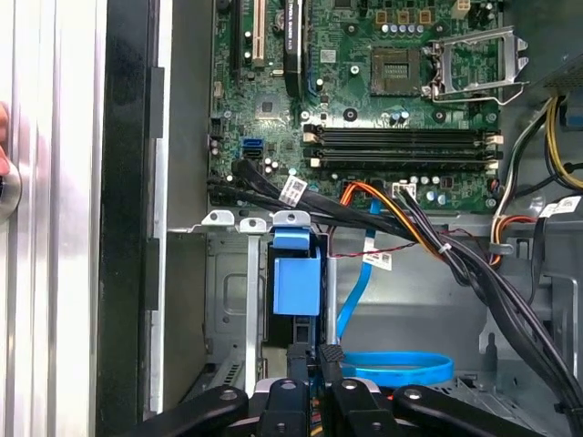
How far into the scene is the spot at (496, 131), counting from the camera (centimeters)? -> That's 29.7 centimeters.
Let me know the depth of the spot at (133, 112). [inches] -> I'd say 6.2 inches.
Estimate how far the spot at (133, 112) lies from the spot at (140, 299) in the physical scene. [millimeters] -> It's about 82 millimeters.
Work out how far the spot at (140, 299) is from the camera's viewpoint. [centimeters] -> About 15.7 centimeters from the camera.
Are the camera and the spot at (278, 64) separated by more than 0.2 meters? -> yes
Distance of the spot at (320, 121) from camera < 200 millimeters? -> no
